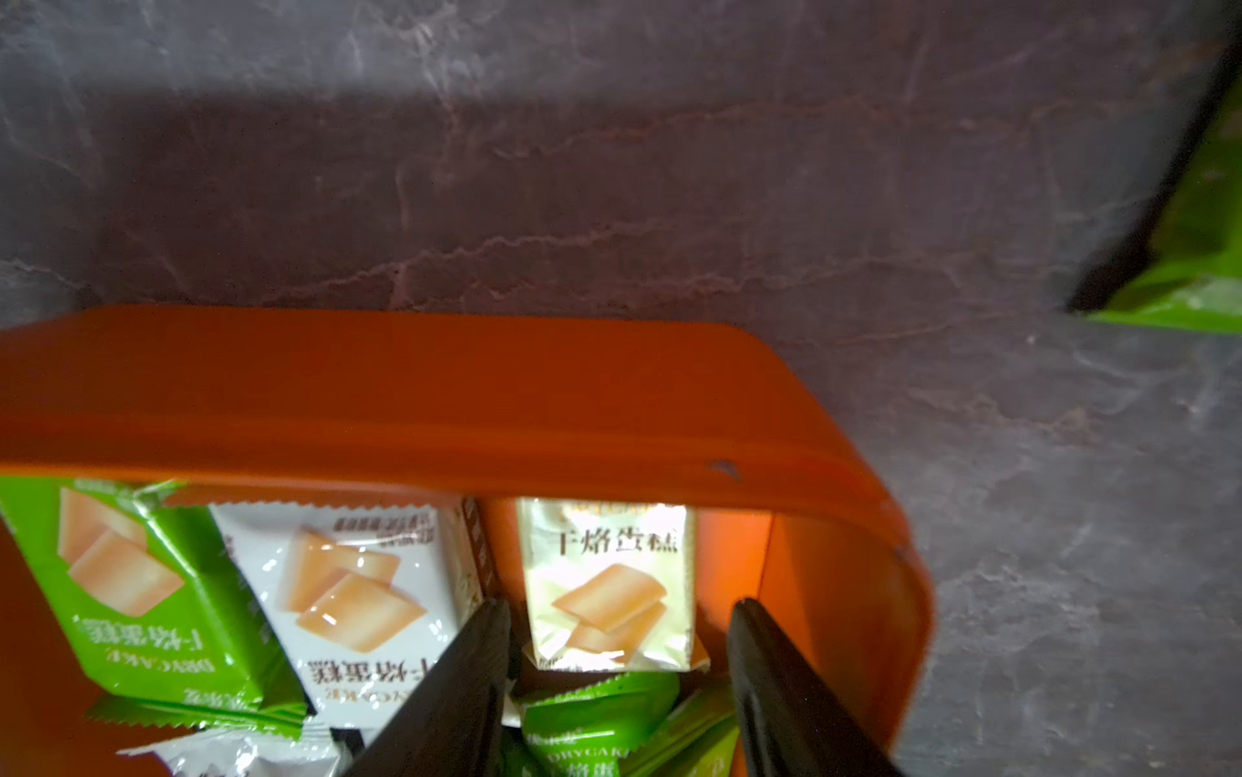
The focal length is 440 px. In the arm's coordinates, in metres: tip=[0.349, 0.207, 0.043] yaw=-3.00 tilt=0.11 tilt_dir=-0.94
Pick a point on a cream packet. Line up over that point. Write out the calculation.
Cream packet: at (609, 584)
Going straight down, the gripper lands at: (618, 577)
Offset right in the picture ~ -0.002 m
Offset up in the picture ~ -0.003 m
Picture right, in the arm's axes = (cos(yaw), sin(yaw)) = (cos(-3.00), sin(-3.00)) = (-0.990, -0.141)
Picture up, in the arm's axes = (-sin(yaw), cos(yaw)) = (0.141, -0.990)
Move = offset right * picture right + offset up * picture up = -0.002 * (-0.990, -0.141) + (-0.003) * (0.141, -0.990) = (0.002, 0.003) m
Target = tip + move = (0.349, 0.207) + (0.002, 0.003) = (0.351, 0.210) m
Length of the move = sqrt(0.002**2 + 0.003**2) = 0.004 m
Lined up before moving (within 0.02 m)? 0.004 < 0.02, so yes
